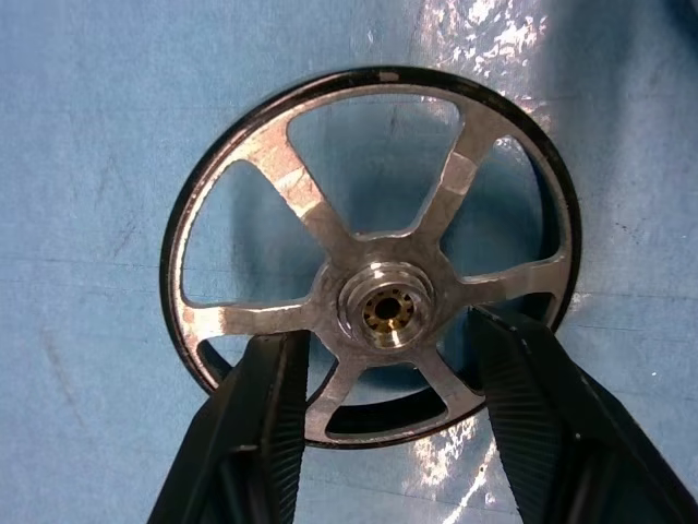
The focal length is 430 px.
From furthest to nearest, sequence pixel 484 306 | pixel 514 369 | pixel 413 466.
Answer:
pixel 413 466 → pixel 484 306 → pixel 514 369

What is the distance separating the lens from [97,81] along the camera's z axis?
12.0cm

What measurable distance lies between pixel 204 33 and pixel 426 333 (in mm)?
94

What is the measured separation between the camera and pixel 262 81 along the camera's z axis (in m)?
0.111

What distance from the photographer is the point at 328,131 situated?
0.361ft

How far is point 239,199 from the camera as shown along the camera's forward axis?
11.9 cm

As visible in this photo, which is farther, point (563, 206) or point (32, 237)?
point (32, 237)

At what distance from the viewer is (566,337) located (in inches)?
4.33

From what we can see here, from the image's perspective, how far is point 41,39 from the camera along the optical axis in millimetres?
120

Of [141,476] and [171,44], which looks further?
[141,476]

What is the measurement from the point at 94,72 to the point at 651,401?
17.5 cm

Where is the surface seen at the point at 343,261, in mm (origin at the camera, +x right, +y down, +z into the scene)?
(-1, -1, 90)

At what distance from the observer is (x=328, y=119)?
11.0 cm

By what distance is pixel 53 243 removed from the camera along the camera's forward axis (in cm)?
13.6

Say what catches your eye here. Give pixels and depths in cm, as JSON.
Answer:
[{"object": "spoked rotor", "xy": [372, 257], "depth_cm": 9.0}]

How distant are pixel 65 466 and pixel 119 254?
0.295 ft

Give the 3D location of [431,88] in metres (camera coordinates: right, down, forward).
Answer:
(0.016, -0.035, 0.086)

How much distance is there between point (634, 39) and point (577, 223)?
0.140ft
